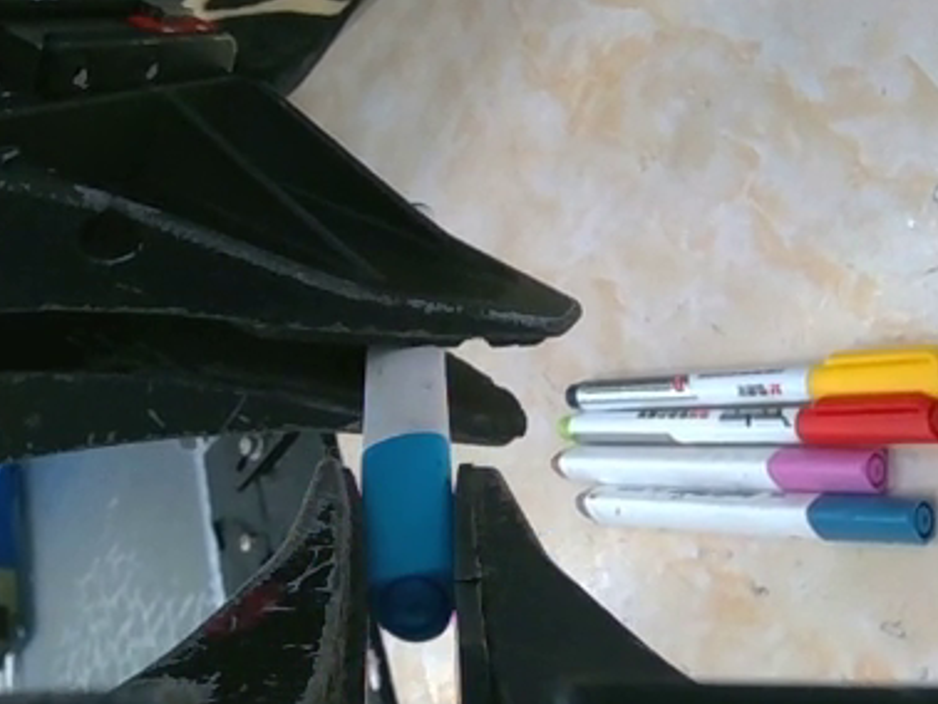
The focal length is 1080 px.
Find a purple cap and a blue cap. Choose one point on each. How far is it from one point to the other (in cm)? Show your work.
Purple cap: at (830, 474), depth ≈ 28.6 cm
Blue cap: at (869, 524), depth ≈ 27.4 cm
Offset across the image ≈ 1.3 cm
Depth offset = 28.6 - 27.4 = 1.2 cm
Total distance = √(offset across the image² + depth offset²) = √(1.3² + 1.2²) = 1.8 cm
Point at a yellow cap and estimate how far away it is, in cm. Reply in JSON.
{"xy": [889, 375], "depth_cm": 27.4}
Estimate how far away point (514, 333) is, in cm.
18.3
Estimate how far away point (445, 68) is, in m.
0.49
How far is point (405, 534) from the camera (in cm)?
11.3
